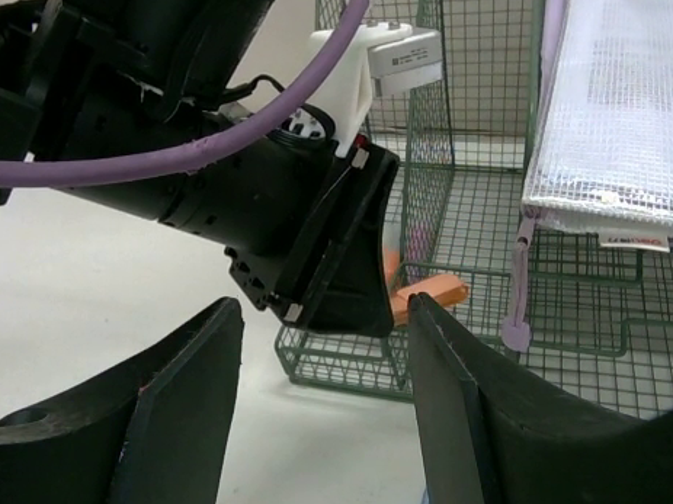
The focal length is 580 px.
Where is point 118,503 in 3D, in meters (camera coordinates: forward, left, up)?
(0.070, 0.026, -0.030)

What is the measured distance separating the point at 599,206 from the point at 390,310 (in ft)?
0.46

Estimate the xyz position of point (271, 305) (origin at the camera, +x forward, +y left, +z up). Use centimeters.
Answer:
(27.7, 3.1, -2.6)

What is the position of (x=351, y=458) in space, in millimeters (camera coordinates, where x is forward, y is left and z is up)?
(413, -10, -147)

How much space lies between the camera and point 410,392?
0.44 meters

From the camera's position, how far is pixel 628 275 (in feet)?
1.60

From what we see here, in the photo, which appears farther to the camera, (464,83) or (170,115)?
(464,83)

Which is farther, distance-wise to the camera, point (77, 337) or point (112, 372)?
point (77, 337)

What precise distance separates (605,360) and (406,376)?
0.15 meters

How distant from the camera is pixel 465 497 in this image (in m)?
0.08

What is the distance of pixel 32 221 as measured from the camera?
0.71m

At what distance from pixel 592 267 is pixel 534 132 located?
0.27 metres

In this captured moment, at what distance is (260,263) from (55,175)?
130 mm

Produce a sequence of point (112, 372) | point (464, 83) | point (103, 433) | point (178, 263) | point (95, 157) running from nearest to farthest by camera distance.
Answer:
point (103, 433)
point (112, 372)
point (95, 157)
point (178, 263)
point (464, 83)

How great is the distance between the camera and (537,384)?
0.285 ft

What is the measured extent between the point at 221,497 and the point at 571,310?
30.9cm

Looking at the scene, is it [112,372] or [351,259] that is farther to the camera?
[351,259]

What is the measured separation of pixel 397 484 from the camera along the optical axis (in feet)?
1.29

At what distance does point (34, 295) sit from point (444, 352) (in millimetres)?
608

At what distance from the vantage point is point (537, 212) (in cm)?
24.5

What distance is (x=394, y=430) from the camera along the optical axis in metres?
0.42

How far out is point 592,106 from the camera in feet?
0.92

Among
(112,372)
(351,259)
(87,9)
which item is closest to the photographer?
(112,372)
